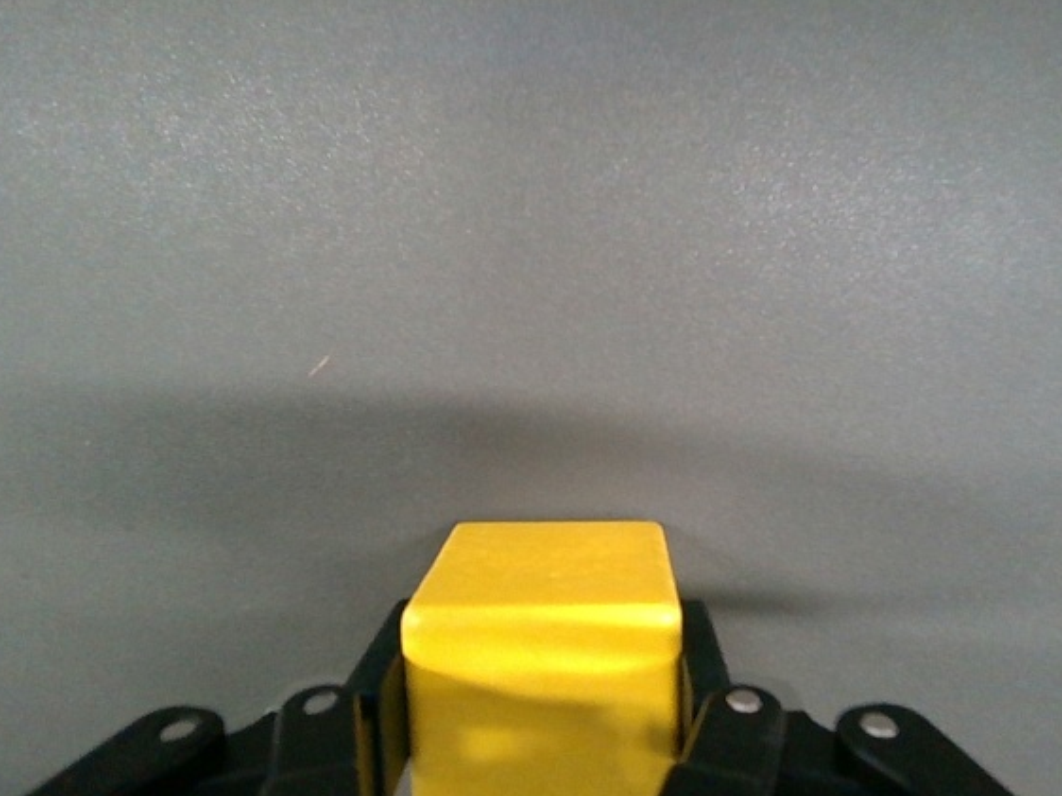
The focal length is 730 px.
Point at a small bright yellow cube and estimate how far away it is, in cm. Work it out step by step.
Pixel: (543, 626)
Edge pixels: (407, 680), (677, 680)
Span in the image = 677 − 407 = 270 px
Real span ≈ 4.6 cm
Distance = focal length × real span ÷ span in the image = 730 × 4.6 ÷ 270 = 12.4 cm
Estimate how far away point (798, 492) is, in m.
0.172
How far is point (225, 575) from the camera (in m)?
0.175
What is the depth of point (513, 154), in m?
0.165
